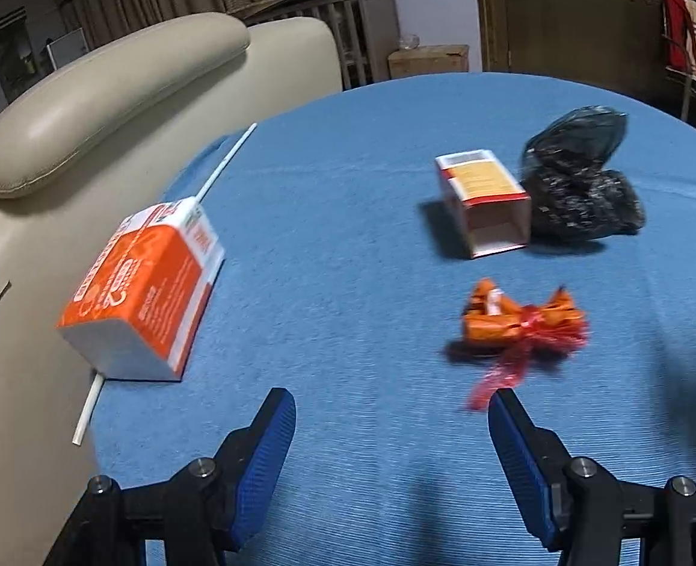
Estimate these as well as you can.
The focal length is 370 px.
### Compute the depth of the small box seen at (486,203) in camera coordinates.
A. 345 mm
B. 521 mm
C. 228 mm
C.

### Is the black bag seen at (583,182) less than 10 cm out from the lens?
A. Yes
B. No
B.

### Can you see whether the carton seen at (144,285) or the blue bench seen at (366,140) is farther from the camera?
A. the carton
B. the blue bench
B.

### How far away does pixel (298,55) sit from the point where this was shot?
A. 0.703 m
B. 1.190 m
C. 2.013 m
A.

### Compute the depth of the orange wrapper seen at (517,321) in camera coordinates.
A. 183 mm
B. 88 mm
A.

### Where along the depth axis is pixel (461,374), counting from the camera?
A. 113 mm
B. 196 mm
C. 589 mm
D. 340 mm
B.

